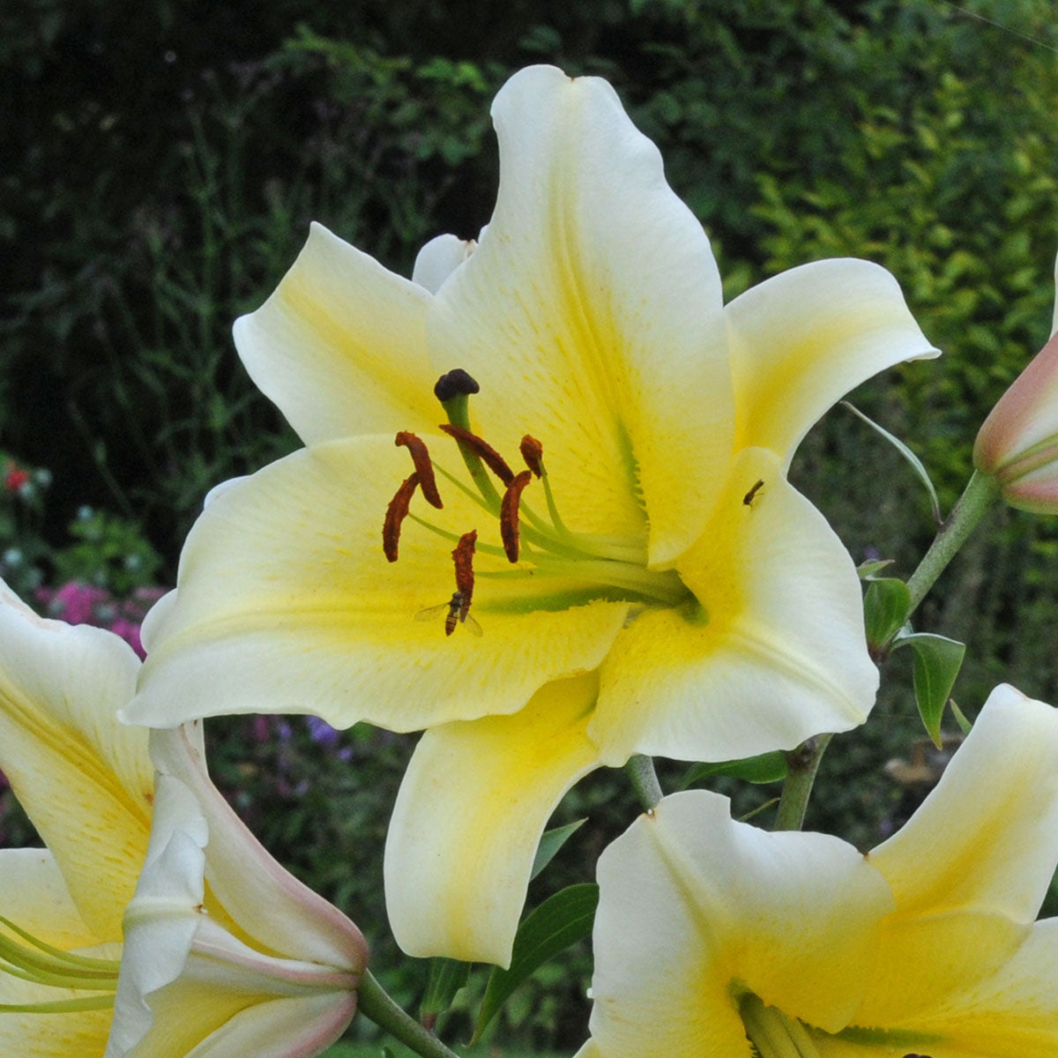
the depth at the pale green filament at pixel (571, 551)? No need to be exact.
About 24 inches.
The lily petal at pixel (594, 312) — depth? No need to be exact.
About 23 inches.
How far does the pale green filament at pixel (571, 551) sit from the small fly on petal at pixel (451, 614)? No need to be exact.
About 2 inches.
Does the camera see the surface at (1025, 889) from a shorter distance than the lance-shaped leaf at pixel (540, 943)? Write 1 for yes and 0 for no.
1
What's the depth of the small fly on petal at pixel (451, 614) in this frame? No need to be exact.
About 22 inches.
